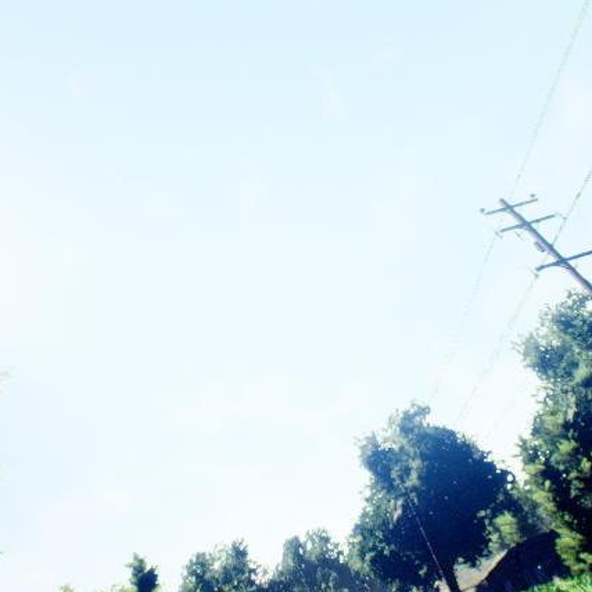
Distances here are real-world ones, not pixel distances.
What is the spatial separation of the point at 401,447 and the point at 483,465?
11904mm

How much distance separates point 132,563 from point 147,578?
2.65m

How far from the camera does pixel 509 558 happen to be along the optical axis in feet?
230

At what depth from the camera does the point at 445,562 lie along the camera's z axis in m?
53.6

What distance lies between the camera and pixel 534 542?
2026 inches

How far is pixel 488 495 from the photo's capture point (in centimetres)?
6247

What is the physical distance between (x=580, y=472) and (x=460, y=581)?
38.0 metres

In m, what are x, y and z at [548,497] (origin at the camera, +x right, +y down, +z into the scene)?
(21.64, 16.87, 40.88)

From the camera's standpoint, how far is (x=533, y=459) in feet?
140

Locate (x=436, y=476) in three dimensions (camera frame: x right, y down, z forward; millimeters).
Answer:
(16210, 20429, 54645)

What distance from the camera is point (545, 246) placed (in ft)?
45.5

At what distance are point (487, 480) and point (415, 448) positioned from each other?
17.1 meters

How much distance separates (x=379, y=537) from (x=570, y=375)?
3185 centimetres

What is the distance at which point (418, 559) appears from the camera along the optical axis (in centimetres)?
5608

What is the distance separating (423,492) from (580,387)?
21.4 m

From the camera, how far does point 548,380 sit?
6433cm

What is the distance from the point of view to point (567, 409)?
55344mm

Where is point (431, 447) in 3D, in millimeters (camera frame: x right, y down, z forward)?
(16465, 17854, 56800)
